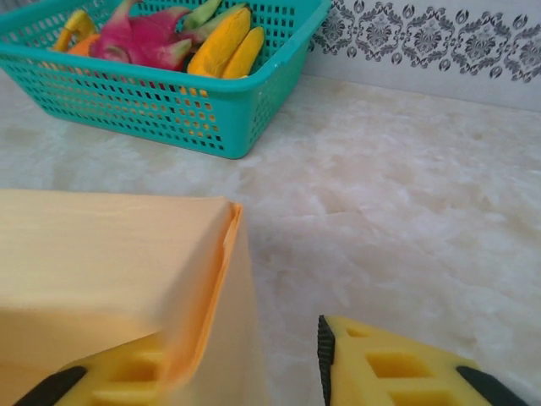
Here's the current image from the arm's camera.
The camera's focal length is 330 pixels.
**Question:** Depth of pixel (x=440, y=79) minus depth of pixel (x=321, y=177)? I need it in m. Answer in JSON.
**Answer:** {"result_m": 0.095}

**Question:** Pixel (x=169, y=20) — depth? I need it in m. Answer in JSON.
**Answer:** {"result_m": 0.395}

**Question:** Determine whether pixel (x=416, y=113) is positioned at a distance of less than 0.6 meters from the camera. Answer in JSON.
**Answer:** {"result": true}

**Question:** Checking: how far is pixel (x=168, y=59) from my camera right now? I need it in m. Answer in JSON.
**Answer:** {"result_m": 0.379}

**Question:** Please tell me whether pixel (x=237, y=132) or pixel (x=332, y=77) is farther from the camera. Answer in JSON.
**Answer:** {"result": "pixel (x=332, y=77)"}

